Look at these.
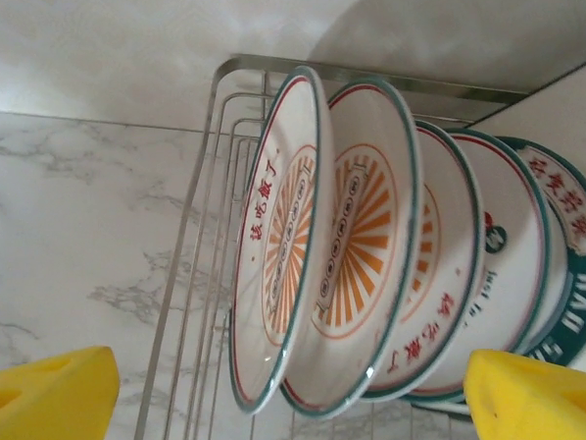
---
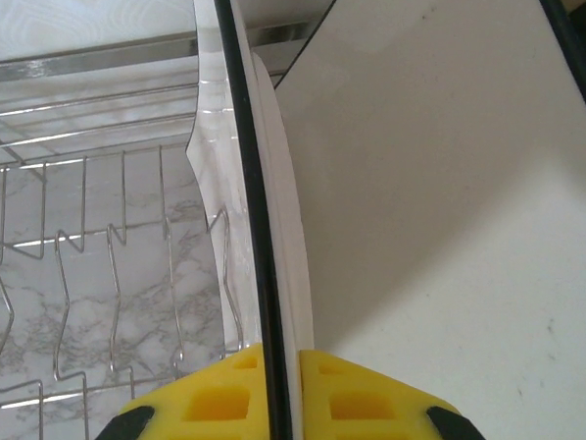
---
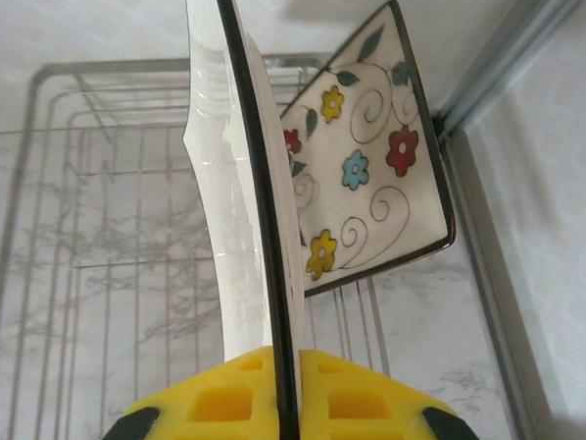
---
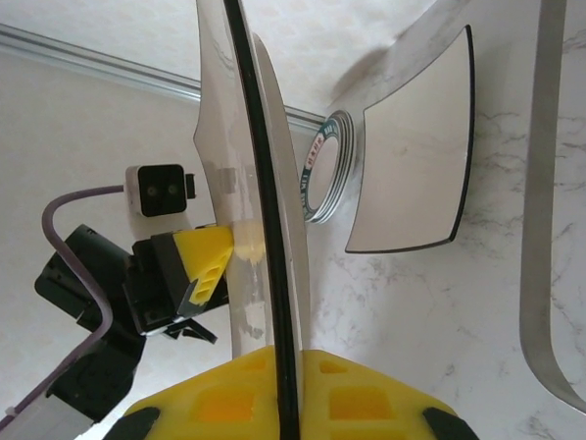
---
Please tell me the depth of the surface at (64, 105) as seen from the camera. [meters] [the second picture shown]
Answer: That's 0.236 metres.
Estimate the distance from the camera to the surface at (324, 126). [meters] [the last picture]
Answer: About 0.699 metres.
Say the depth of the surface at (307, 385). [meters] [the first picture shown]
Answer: About 0.225 metres from the camera.
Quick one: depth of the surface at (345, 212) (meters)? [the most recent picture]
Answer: 0.633 metres.
